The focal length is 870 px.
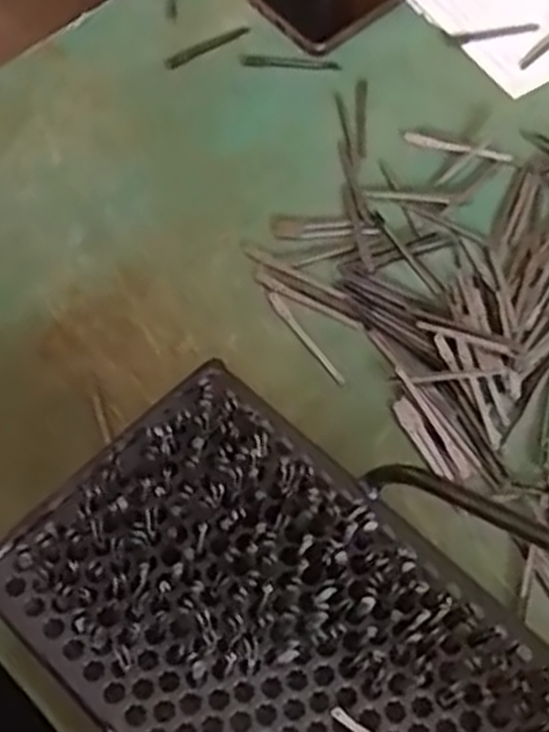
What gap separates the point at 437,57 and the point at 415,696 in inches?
16.85

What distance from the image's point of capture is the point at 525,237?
0.525 meters

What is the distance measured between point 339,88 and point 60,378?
0.890 feet

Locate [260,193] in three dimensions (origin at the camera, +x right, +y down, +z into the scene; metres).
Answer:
(-0.008, -0.106, 0.533)

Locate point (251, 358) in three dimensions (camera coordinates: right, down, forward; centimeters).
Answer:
(-1.3, -0.4, 47.9)

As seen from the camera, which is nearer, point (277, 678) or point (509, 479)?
point (277, 678)

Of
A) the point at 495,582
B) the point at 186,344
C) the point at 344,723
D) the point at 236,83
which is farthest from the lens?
the point at 236,83

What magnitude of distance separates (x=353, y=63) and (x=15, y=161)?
23.3 centimetres

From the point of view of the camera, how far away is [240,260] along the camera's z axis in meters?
0.509

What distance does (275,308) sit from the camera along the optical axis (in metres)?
0.494

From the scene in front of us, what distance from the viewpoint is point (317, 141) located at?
555 millimetres

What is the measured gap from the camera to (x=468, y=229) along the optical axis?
0.527 meters

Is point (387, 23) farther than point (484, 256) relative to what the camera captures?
Yes

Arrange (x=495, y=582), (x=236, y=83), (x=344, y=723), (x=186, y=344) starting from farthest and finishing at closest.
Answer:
(x=236, y=83) > (x=186, y=344) > (x=495, y=582) > (x=344, y=723)

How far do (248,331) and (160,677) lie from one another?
8.31 inches

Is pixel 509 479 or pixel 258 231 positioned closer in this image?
pixel 509 479

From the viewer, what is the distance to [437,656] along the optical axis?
343 mm

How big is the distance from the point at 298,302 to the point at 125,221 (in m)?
0.117

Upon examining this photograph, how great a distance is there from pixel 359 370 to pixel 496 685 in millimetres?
186

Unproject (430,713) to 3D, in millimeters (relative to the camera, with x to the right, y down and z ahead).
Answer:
(60, 134, 333)

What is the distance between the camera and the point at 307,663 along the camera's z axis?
0.339 m

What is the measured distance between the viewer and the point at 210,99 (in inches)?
22.45

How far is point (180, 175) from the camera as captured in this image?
53.6 cm
